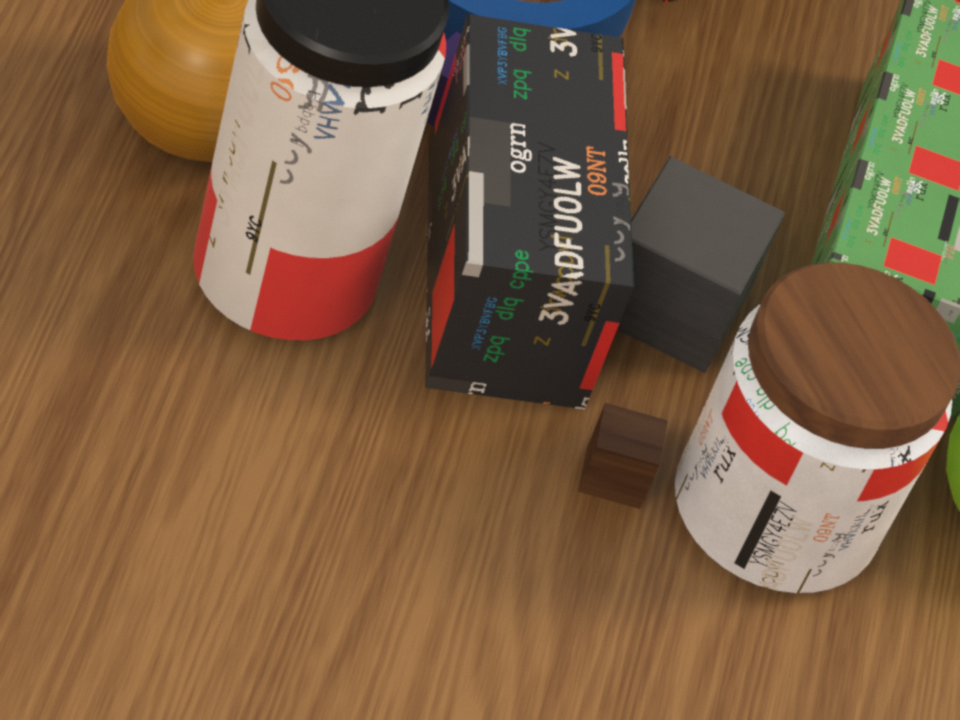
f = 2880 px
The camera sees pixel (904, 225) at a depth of 107.5 cm.
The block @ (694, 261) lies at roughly 105.4 cm from the camera.
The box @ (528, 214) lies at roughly 101.7 cm from the camera.
